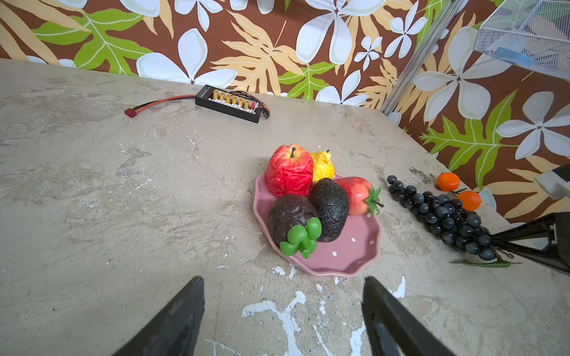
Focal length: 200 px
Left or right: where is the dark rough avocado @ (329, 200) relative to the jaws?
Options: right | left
right
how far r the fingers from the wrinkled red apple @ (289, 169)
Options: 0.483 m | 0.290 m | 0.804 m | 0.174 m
0.174 m
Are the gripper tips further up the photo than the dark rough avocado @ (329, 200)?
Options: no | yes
no
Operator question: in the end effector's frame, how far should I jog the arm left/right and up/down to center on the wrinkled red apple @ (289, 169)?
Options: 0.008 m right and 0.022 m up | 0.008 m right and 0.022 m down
0.008 m right and 0.022 m down
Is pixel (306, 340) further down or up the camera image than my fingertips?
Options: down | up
down
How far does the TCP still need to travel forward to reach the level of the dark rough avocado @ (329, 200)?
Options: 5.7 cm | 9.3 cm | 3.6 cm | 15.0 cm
15.0 cm
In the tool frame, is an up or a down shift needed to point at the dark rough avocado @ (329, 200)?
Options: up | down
down
